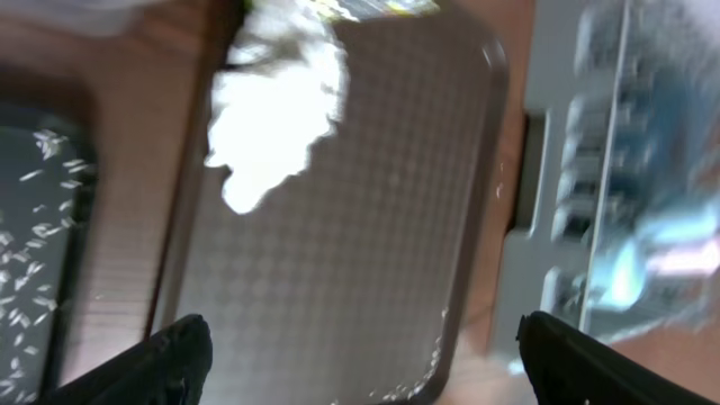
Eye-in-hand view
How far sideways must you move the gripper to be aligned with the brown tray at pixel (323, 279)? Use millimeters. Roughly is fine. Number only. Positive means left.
32

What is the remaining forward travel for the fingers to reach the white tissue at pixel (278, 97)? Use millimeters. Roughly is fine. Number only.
207

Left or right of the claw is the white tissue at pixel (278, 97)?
left

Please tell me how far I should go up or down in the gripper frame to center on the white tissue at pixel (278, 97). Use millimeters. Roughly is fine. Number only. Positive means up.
23

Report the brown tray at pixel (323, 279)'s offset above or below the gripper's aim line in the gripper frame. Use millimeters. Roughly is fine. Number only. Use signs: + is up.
-121

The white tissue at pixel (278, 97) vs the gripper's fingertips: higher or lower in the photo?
higher

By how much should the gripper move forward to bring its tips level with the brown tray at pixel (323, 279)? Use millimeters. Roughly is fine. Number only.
177

